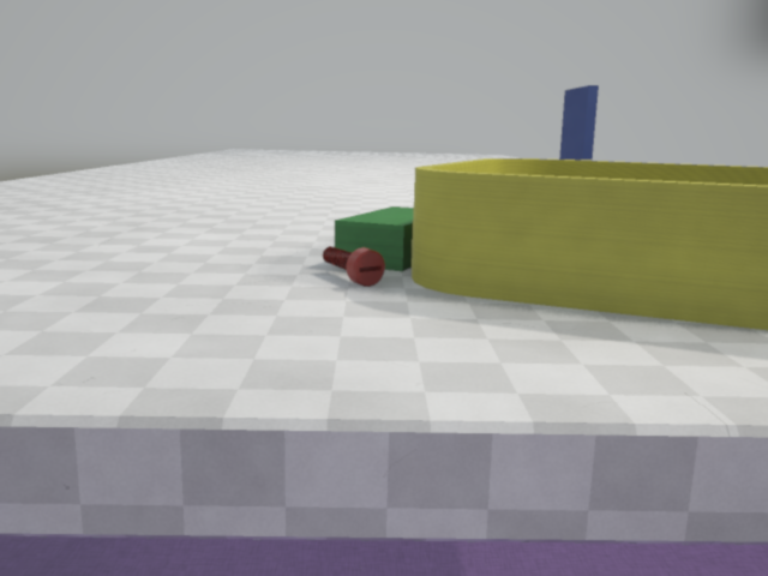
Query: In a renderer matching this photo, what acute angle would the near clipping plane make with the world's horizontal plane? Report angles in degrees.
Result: 77 degrees
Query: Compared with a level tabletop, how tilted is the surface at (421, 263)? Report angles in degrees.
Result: 90 degrees
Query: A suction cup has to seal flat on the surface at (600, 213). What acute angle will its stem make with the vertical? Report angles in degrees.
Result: 90 degrees
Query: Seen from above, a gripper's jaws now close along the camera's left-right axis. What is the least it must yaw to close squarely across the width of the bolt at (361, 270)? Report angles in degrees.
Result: 32 degrees
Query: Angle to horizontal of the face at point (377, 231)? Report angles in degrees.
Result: 90 degrees
